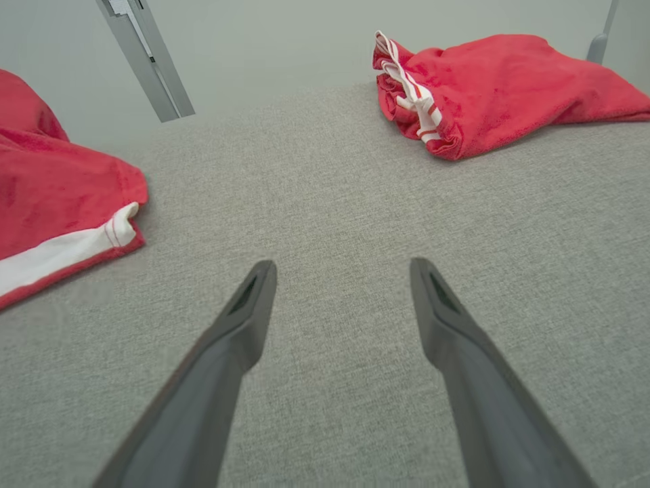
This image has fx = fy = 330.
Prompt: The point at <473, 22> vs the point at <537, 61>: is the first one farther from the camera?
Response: Yep.

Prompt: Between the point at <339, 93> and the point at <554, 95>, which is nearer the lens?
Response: The point at <554, 95>.

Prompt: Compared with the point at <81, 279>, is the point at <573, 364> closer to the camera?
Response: Yep.

